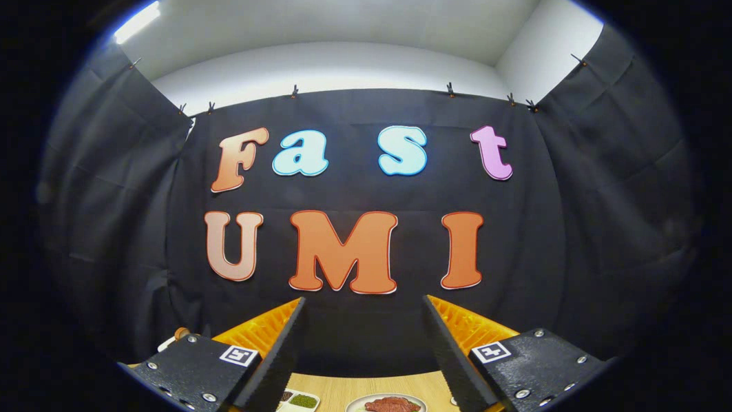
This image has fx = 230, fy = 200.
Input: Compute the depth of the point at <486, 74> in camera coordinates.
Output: About 129.2 centimeters.
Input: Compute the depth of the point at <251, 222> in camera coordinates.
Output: About 79.4 centimeters.
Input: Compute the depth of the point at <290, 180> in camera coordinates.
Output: About 83.6 centimeters.
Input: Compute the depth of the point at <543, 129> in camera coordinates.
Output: About 75.6 centimeters.
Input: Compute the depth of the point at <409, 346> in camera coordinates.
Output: About 62.6 centimeters.
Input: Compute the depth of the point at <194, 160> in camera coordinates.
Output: About 92.6 centimeters.
